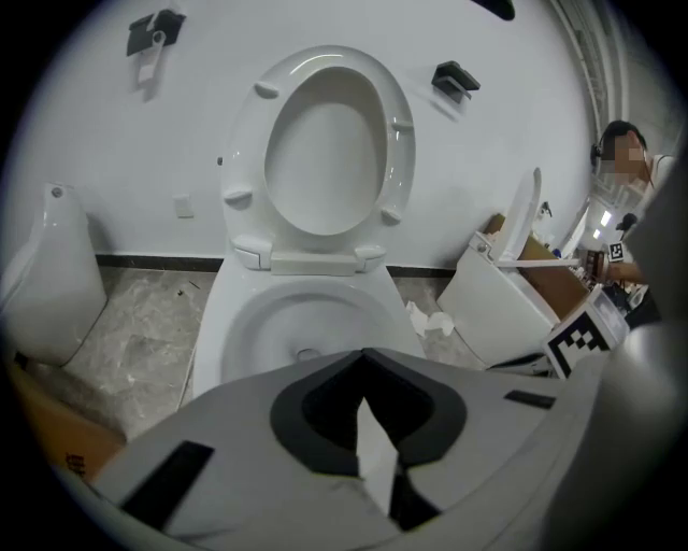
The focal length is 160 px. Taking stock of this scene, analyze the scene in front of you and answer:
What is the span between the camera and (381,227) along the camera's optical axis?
33.8 cm

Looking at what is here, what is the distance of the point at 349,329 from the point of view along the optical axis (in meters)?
0.395

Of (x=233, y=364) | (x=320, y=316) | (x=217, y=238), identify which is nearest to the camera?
(x=233, y=364)

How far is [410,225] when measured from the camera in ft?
2.705

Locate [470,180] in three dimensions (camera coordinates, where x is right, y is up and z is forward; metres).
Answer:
(0.624, 0.495, 0.697)

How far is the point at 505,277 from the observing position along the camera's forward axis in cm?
58.1

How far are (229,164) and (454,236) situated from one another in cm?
114.4

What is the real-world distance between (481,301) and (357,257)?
0.747m

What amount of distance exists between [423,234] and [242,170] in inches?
35.26

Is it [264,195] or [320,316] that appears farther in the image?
[320,316]

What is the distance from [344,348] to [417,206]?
723 mm

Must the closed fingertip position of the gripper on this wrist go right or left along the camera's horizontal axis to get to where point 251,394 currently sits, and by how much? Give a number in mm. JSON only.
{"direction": "left", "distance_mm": 53}

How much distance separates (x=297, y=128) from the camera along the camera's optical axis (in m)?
0.230

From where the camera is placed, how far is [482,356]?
665 mm

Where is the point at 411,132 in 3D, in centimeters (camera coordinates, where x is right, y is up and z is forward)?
(11.2, 27.7, 25.5)

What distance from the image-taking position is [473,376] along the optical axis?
0.199ft

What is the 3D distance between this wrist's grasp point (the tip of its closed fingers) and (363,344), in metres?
0.283

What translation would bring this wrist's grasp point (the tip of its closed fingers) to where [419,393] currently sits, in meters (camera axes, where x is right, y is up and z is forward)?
(0.020, 0.001, -0.053)

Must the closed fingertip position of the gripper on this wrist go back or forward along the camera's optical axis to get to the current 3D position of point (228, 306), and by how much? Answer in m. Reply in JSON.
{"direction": "forward", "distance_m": 0.108}

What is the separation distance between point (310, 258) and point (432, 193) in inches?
28.57

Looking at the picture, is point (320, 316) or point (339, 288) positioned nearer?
point (339, 288)

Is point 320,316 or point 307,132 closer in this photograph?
point 307,132

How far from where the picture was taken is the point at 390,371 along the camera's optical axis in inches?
2.92

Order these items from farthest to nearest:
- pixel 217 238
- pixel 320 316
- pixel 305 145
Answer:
pixel 217 238 > pixel 320 316 > pixel 305 145

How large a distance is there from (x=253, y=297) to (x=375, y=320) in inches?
9.36

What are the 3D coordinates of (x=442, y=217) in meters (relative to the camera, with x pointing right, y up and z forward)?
(0.499, 0.307, 0.834)

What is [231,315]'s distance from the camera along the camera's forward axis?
0.209 metres
